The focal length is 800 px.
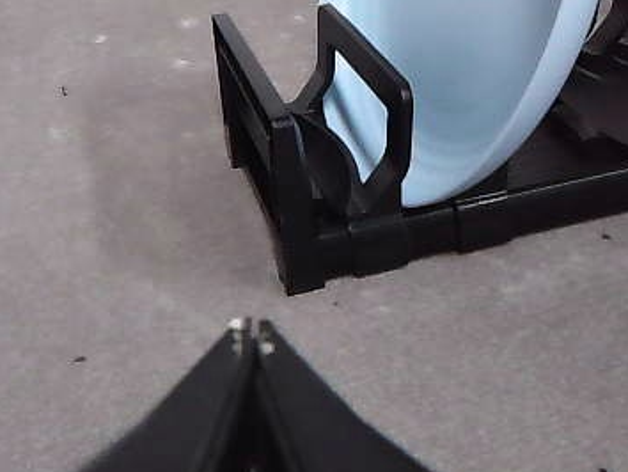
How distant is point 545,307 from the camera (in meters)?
0.316

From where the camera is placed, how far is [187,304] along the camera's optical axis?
12.92 inches

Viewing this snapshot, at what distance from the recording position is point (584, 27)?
25.6 centimetres

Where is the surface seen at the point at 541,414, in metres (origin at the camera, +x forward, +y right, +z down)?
(0.276, 0.074, 0.058)

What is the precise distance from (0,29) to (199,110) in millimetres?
230

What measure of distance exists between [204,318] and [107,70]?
26.6cm

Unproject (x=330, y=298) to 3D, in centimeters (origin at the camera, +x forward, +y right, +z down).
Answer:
(32.7, 0.7, 2.5)

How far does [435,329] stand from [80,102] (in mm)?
284

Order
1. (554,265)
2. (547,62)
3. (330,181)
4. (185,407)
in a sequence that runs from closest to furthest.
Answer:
(185,407)
(547,62)
(554,265)
(330,181)

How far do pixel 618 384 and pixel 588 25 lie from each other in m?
0.120

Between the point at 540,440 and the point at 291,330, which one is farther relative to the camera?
the point at 291,330

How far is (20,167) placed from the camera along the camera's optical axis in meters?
0.424

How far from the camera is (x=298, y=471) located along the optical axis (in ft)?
0.281

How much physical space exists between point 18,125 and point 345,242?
0.795 feet

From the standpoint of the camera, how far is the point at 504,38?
313 millimetres

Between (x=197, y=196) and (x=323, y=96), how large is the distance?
8.0 cm

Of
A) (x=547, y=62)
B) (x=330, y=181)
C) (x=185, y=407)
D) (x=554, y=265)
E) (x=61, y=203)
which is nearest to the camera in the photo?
(x=185, y=407)

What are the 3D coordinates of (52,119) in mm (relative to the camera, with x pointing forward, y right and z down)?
(467, -156, -69)

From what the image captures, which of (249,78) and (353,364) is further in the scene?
(249,78)

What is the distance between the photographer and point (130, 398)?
0.948 feet

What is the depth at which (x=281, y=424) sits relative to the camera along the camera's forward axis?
96 millimetres

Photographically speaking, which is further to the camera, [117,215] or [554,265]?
[117,215]

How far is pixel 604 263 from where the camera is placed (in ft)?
1.101
